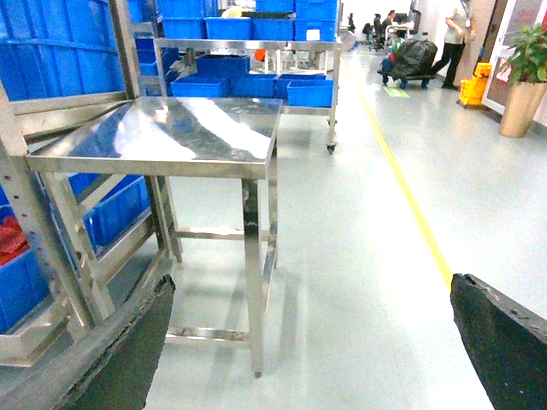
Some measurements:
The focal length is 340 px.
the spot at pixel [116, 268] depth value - 1.289 meters
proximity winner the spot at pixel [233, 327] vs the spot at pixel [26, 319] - the spot at pixel [26, 319]
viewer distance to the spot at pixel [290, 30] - 2.698 meters
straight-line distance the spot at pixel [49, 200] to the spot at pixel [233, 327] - 0.785 meters
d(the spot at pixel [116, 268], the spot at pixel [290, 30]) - 2.280 meters
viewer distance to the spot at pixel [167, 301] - 0.094 meters
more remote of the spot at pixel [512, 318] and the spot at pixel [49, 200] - the spot at pixel [49, 200]
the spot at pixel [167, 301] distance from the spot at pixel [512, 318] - 0.087 meters
